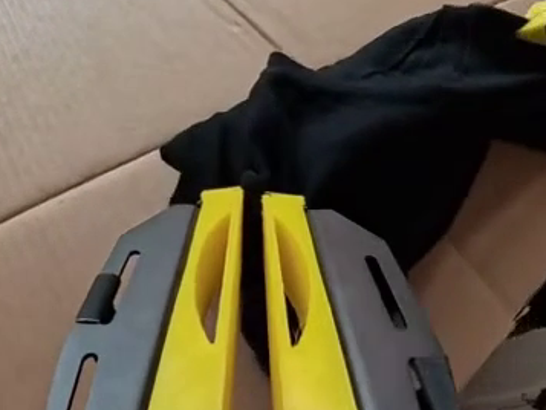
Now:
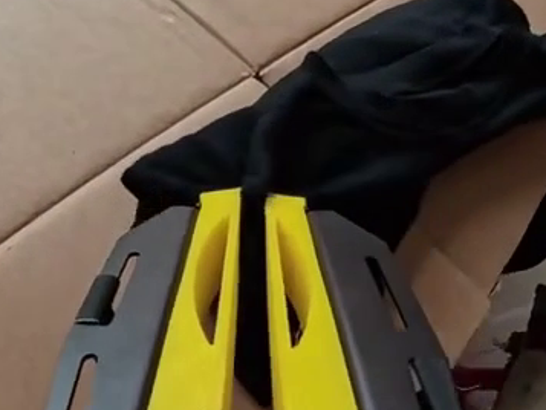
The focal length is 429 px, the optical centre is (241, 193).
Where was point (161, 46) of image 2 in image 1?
[224, 51]
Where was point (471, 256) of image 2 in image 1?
[499, 275]
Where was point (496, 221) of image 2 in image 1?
[528, 246]
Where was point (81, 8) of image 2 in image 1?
[156, 11]
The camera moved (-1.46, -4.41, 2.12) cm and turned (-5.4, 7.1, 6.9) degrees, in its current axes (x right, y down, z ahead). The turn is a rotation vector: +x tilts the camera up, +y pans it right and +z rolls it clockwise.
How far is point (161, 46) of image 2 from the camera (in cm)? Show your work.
In image 1: (224, 51)
Lens distortion: too large to triangulate
Depth by eye ≈ 40.9 cm
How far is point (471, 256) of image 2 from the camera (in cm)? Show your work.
In image 1: (499, 275)
Lens distortion: too large to triangulate
Depth by eye ≈ 36.9 cm
